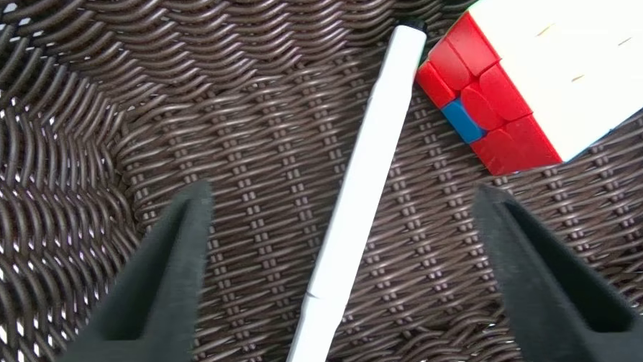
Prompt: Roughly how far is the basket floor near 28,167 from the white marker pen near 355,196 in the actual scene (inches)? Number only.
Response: 4.5

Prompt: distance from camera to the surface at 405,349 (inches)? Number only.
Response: 7.6

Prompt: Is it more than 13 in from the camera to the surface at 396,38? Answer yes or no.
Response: No.

